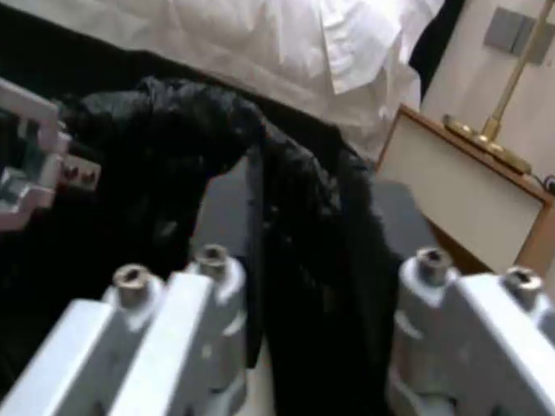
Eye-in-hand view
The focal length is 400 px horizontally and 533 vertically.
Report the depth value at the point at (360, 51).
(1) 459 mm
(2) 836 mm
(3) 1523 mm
2
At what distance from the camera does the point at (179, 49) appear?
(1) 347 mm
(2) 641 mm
2
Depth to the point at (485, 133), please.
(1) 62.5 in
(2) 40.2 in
2
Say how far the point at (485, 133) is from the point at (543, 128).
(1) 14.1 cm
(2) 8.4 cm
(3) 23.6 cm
3
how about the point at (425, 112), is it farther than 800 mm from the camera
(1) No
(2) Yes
2
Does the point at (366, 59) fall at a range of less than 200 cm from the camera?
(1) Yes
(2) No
1
